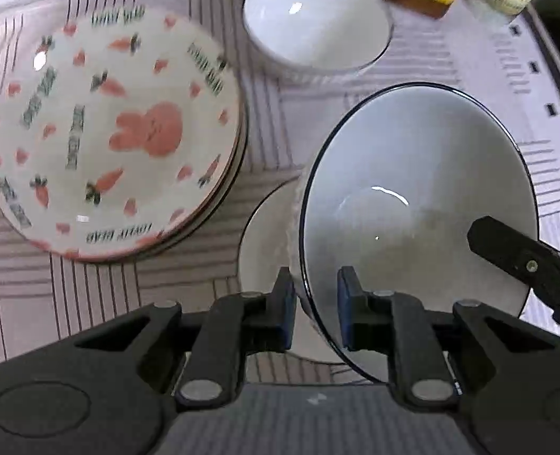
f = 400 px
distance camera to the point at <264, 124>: 293 mm
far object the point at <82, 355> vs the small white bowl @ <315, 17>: the small white bowl @ <315, 17>
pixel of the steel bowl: steel bowl not visible
